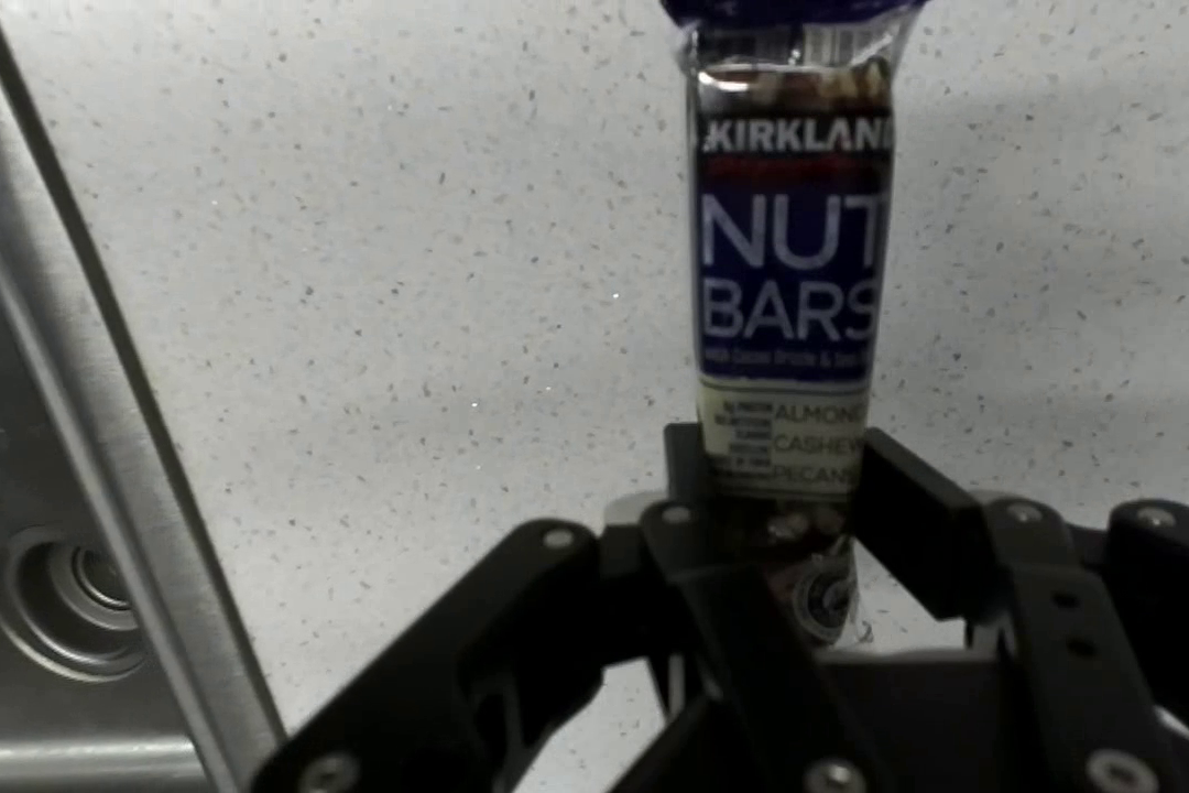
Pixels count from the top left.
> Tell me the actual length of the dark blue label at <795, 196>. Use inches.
Roughly 1.7 inches.
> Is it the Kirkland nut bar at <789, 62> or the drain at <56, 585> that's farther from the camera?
I'd go with the drain.
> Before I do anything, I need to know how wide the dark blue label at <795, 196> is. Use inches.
That'd be about 1.2 inches.
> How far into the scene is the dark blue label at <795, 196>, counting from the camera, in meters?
It's 0.123 meters away.
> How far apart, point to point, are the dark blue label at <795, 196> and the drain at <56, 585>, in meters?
Best guess: 0.376 meters.
